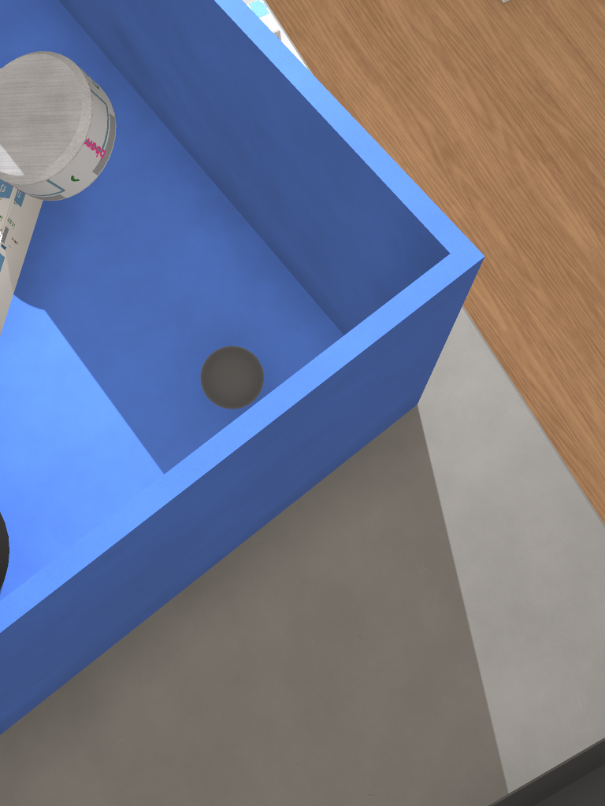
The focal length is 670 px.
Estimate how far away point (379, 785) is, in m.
0.383
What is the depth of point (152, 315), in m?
0.454
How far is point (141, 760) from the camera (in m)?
0.395
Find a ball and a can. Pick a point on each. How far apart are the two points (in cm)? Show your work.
Ball: pixel (231, 377), depth ≈ 40.0 cm
Can: pixel (52, 126), depth ≈ 40.2 cm
Difference across the image ≈ 18.7 cm
Depth difference = 40.2 - 40.0 = 0.2 cm
Distance = √(difference across the image² + depth difference²) = √(18.7² + 0.2²) = 18.7 cm
